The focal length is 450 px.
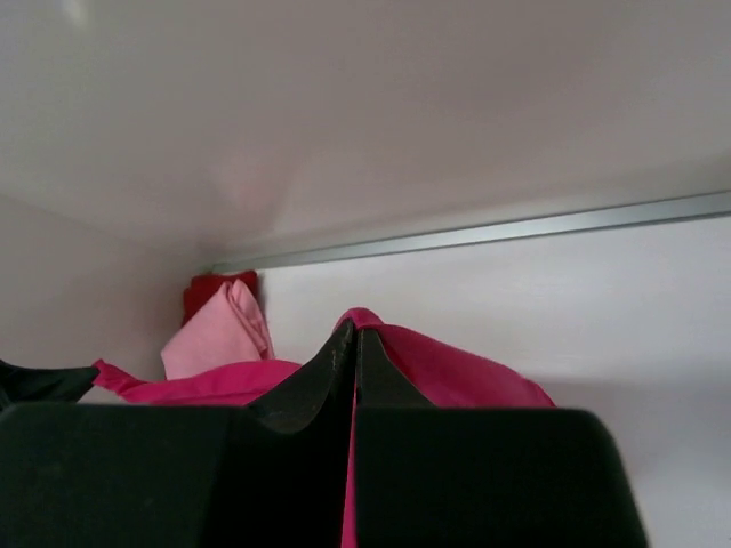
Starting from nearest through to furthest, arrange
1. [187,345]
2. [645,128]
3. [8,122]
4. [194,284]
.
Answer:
[645,128] → [8,122] → [187,345] → [194,284]

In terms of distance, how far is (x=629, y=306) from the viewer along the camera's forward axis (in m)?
0.468

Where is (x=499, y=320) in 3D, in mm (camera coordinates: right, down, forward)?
(151, 60, 545)

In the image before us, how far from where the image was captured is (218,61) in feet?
1.085

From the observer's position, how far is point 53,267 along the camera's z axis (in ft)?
2.370

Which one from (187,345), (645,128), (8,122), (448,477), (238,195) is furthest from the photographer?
(187,345)

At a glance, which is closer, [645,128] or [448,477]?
[448,477]

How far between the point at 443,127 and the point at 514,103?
64 millimetres

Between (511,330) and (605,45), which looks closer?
(605,45)

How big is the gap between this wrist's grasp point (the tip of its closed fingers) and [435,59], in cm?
23.7

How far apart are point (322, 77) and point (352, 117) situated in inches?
2.09

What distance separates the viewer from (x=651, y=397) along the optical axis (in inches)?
17.03

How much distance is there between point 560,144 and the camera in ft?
1.306

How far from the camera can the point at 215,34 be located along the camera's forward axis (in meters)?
0.305

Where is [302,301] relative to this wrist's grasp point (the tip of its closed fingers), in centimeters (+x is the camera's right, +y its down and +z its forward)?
(-11.7, 3.3, 59.8)

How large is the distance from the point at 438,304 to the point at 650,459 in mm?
286

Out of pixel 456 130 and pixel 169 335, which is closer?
pixel 456 130

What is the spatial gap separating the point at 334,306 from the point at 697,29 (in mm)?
546

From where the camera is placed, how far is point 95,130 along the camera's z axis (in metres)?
0.444

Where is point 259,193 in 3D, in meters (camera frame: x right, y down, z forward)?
(-0.145, -0.097, 0.562)

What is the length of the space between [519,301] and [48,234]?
733 millimetres

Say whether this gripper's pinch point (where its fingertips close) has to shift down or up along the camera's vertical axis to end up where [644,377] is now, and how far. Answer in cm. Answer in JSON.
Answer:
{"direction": "down", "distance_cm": 8.7}

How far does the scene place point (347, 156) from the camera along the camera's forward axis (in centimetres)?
45.4

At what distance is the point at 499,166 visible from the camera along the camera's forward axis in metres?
0.443

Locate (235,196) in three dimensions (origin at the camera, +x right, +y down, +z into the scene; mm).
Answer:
(-180, -95, 577)

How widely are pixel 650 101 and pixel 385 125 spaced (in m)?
0.207

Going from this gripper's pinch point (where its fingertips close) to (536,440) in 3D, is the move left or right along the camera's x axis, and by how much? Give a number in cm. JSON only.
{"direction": "right", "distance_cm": 1.8}
